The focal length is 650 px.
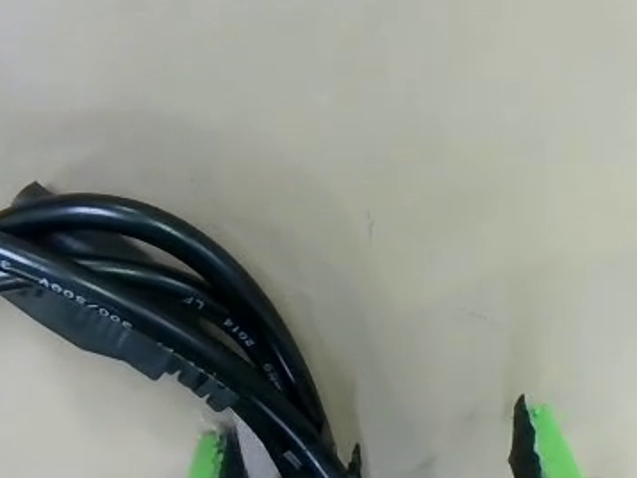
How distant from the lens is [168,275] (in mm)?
121

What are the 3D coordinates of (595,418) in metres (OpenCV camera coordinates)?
(0.073, 0.047, 0.156)

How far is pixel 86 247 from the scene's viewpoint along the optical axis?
120mm

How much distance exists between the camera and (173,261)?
0.129 metres

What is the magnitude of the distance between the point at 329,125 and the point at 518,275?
2.17 inches

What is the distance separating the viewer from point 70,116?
0.127 meters

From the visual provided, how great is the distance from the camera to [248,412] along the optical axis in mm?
126

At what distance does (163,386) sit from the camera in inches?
5.71

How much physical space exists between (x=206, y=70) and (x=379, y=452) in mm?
98

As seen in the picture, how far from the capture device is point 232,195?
0.439 feet

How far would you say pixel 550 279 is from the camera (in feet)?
0.473

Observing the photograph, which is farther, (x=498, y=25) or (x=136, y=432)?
(x=136, y=432)

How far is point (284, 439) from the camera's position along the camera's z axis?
0.127m

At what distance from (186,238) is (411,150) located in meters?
0.050

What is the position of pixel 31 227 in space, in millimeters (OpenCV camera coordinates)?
(-54, -3, 113)

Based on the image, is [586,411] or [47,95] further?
[586,411]

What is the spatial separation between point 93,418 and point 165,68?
8.2 cm

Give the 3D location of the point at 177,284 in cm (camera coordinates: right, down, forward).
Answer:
(-2.7, 0.8, 12.2)

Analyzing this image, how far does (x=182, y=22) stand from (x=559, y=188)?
8.8 centimetres

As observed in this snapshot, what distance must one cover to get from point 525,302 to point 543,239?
0.051 ft

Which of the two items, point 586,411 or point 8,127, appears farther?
point 586,411
